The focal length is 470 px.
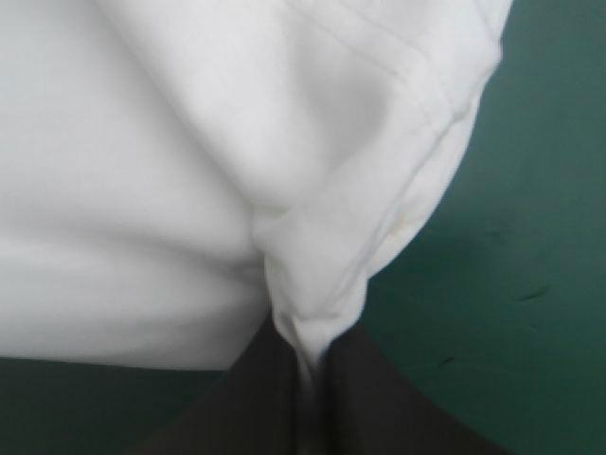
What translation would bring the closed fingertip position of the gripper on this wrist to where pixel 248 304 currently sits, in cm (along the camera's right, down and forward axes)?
(-1.6, -0.4, 0.9)

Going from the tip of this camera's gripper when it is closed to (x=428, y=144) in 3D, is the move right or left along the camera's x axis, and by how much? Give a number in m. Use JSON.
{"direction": "right", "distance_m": 0.029}

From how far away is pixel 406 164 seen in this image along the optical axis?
11.3 cm

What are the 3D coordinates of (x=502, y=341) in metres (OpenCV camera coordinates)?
(0.061, 0.041, 0.143)

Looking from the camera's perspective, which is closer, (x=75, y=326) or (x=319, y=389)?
(x=319, y=389)

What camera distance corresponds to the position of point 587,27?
0.125m

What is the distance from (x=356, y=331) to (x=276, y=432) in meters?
0.037

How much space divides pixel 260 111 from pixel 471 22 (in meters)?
0.055

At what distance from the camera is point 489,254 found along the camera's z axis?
0.137m

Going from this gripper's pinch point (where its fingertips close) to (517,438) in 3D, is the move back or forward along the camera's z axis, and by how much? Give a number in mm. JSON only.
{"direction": "forward", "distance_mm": 28}

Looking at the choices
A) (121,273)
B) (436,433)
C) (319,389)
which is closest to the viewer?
(436,433)

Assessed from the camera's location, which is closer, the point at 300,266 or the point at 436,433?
the point at 436,433

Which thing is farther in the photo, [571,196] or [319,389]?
[571,196]

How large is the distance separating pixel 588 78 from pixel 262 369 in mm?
115

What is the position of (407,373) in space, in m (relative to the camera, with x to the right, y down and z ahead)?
(0.033, 0.052, 0.145)

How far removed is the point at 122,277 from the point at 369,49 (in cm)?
9.0

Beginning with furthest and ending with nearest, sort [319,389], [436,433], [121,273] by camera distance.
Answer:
[121,273], [319,389], [436,433]

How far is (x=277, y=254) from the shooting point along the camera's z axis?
0.120 m

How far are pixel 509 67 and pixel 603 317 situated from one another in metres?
0.081

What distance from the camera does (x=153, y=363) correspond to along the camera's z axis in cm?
13.8

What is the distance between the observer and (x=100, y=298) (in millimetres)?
131

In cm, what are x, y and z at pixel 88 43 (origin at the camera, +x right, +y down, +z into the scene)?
(-5.5, -4.2, 12.3)

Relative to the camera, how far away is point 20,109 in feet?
0.408

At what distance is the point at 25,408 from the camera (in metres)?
0.145

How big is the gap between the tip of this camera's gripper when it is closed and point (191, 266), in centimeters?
3.6

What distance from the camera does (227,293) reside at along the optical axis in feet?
0.431

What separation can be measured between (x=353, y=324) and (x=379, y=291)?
41 millimetres
